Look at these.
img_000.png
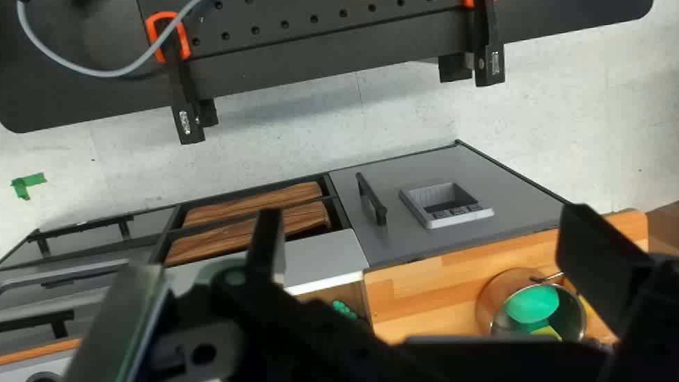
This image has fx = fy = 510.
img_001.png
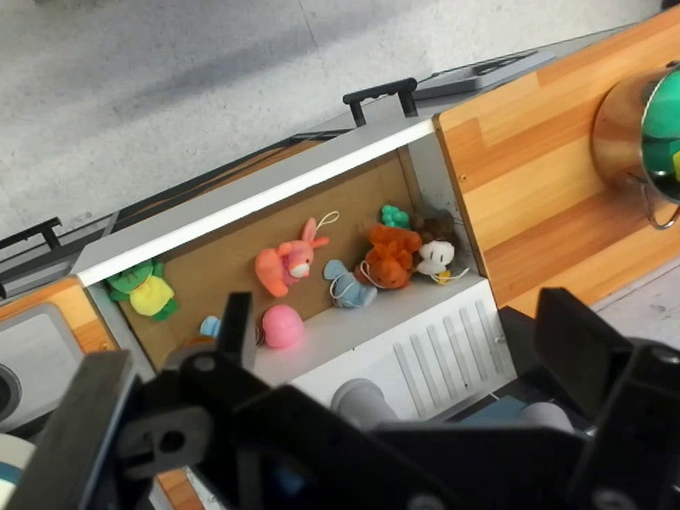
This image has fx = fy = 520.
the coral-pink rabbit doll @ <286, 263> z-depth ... 51 cm
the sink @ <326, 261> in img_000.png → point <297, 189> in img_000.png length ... 41 cm
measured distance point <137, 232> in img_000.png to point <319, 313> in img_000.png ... 103 cm
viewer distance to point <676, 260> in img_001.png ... 56 cm
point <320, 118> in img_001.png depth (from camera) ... 99 cm
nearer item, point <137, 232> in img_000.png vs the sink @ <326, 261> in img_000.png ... The sink @ <326, 261> in img_000.png
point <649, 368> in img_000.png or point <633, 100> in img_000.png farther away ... Point <633, 100> in img_000.png
